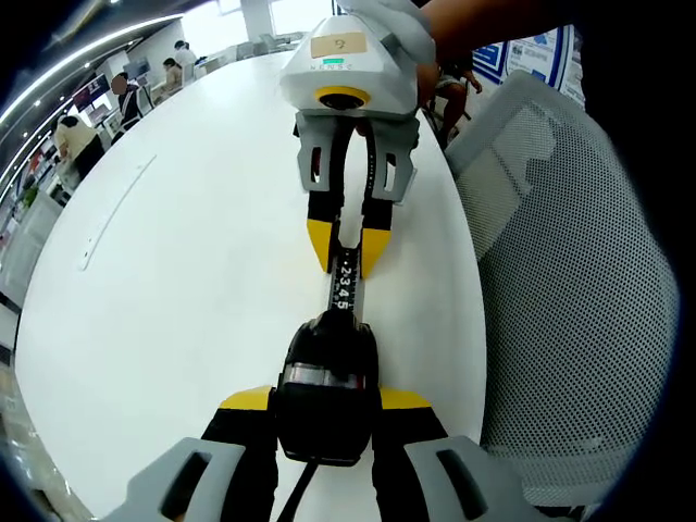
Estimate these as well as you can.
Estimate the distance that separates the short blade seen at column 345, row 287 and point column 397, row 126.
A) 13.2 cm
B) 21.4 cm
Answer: A) 13.2 cm
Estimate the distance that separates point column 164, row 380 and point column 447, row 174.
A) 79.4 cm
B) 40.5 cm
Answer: B) 40.5 cm
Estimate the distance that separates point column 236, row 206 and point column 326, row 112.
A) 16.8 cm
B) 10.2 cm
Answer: A) 16.8 cm
